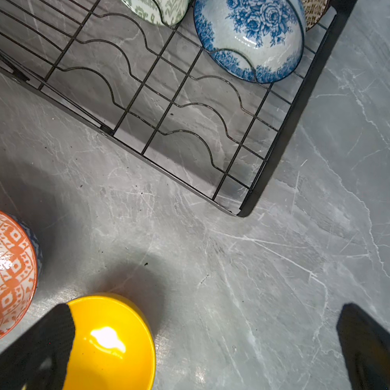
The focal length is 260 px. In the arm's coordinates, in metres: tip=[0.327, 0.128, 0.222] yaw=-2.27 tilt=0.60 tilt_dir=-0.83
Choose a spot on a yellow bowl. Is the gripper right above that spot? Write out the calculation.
Yellow bowl: pixel (109, 349)
Spot straight below the gripper: (190, 240)
Offset right in the picture ≈ -0.082 m
Offset up in the picture ≈ -0.100 m
Picture right, in the arm's axes = (cos(yaw), sin(yaw)) = (cos(-2.27), sin(-2.27)) = (-0.644, -0.765)
Picture up, in the arm's axes = (-sin(yaw), cos(yaw)) = (0.765, -0.644)
Move = offset right × picture right + offset up × picture up = -0.082 × (-0.644, -0.765) + (-0.100) × (0.765, -0.644) = (-0.024, 0.127) m
Target = tip + move = (0.327, 0.128) + (-0.024, 0.127) = (0.303, 0.255) m
Length of the move = √((-0.024)² + 0.127²) = 0.129 m
Lined up (within 0.02 m)? 0.129 ≥ 0.02, so no
